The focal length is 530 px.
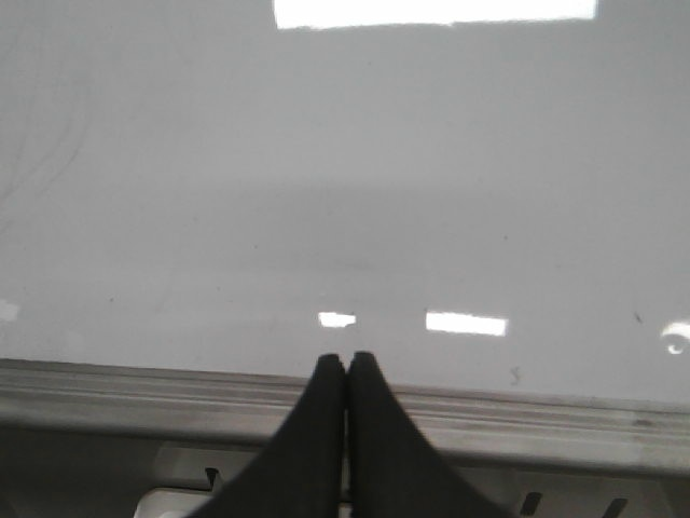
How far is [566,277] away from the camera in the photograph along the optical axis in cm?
15.9

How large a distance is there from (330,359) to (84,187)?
111 mm

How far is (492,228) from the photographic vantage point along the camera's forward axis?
16.2cm

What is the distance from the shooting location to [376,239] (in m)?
0.164

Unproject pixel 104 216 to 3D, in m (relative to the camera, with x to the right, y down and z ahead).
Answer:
(-0.079, -0.010, 0.171)

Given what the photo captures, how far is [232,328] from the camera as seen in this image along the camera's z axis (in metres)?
0.166

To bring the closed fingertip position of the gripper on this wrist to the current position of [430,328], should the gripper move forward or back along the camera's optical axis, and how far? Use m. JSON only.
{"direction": "forward", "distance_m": 0.045}

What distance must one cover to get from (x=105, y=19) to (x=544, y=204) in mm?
153

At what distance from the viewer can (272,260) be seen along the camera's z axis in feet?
0.547

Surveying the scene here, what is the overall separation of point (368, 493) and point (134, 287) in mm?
127

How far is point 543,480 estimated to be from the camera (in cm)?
15.9

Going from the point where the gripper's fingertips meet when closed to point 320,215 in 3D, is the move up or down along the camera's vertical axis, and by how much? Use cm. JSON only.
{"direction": "up", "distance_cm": 4.2}

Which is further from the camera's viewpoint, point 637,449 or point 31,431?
point 31,431

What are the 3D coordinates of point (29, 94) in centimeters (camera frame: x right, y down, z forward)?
(-10.5, -5.0, 17.5)

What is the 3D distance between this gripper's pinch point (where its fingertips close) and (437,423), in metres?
0.052

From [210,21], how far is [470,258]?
4.42 inches

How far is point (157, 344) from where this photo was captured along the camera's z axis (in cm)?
16.7

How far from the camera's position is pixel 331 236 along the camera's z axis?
16.6cm

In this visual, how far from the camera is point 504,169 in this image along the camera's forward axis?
0.162 meters

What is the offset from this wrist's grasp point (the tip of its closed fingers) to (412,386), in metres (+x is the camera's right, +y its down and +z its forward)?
(0.019, 0.011, 0.044)

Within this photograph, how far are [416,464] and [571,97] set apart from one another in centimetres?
13.0

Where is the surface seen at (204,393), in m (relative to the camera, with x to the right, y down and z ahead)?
(-0.045, 0.045, 0.164)

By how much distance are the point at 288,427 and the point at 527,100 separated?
12.5 centimetres
